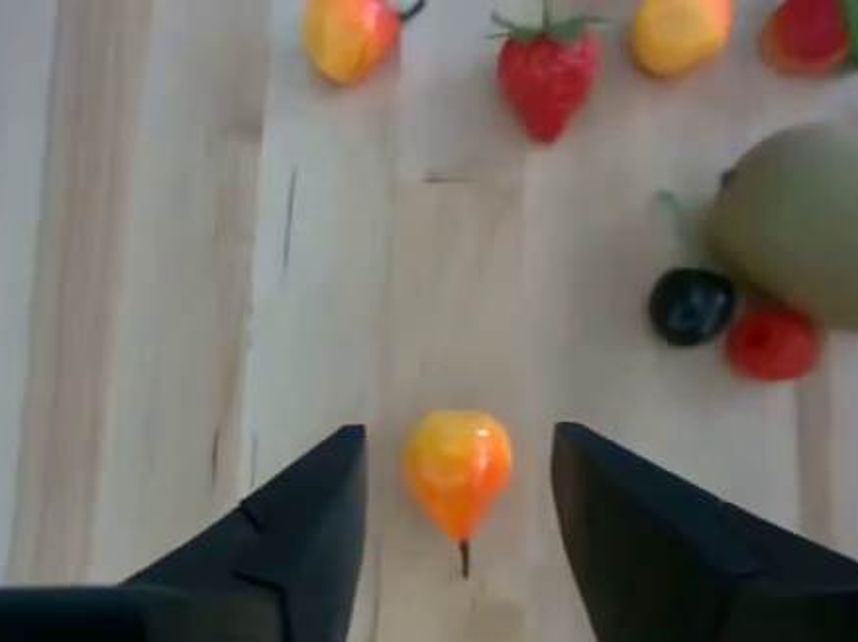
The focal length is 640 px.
Does pointing the jaws straight at the small orange pear require an upward or a downward shift in the gripper camera image? Answer in JSON. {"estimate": "down"}
Is the dark berry sitting left or right of the fingertips? Answer in JSON. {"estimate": "right"}
How much does the wrist need to advance for the fingertips to be even with the small orange pear, in cm? Answer in JSON. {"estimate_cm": 5.6}
Tell me which way, left or right, the TCP should go for the kiwi. Answer in JSON. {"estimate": "right"}
Find how much the dark berry is above or below the end effector axis, per the wrist camera. I need it in cm. Answer in JSON. Use signs: + is down. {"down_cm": -0.2}
How much farther forward along the tool axis is the kiwi than the fingertips, in cm? Answer in JSON. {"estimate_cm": 7.5}
Teleop check: in the wrist view, should I jog up or down to line up with the kiwi, and how far, in cm? Answer in JSON. Count down as positive. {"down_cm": -2.8}
